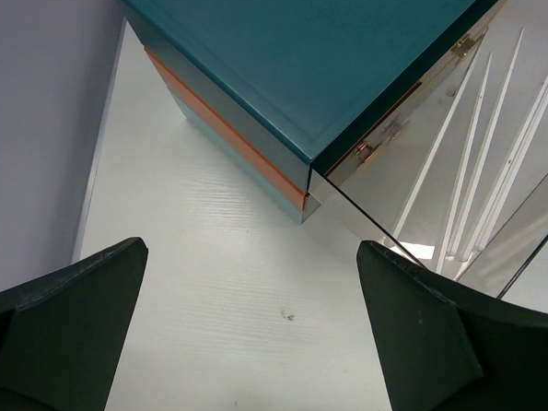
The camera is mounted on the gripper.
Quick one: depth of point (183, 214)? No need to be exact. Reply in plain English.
Point (183, 214) sits about 48 centimetres away.
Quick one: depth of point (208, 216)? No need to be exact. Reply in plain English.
Point (208, 216) sits about 48 centimetres away.
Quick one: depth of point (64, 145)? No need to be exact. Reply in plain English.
Point (64, 145) sits about 49 centimetres away.
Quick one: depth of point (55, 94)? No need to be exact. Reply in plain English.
Point (55, 94) sits about 47 centimetres away.
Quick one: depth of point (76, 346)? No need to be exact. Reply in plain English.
Point (76, 346) sits about 9 centimetres away.
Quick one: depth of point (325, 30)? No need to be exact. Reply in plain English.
Point (325, 30) sits about 26 centimetres away.
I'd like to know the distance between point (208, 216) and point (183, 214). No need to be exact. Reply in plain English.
That's roughly 3 centimetres.
